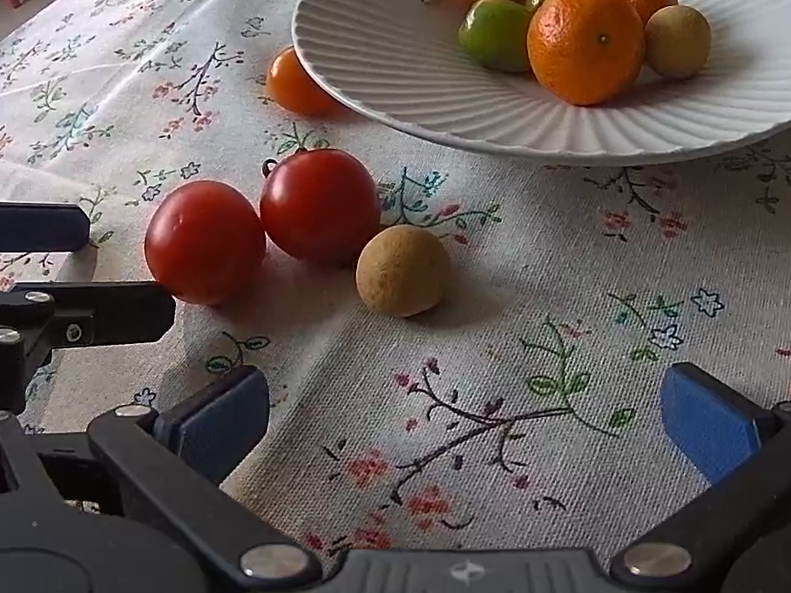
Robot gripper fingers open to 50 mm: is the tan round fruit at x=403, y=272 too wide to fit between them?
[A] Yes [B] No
[B] No
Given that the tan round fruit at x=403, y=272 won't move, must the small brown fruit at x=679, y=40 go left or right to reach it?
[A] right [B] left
[B] left
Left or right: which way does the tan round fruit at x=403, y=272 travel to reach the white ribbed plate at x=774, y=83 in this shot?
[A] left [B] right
[B] right
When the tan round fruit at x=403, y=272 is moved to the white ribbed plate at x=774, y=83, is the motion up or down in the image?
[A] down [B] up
[B] up
